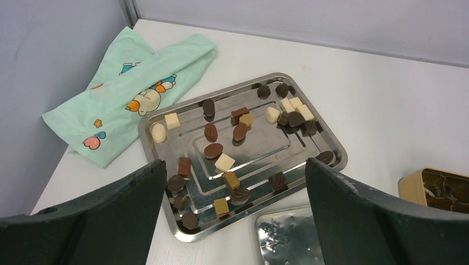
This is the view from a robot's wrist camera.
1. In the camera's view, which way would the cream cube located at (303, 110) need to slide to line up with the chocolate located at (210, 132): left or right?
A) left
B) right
A) left
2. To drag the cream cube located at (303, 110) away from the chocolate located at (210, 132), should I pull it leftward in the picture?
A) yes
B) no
B) no
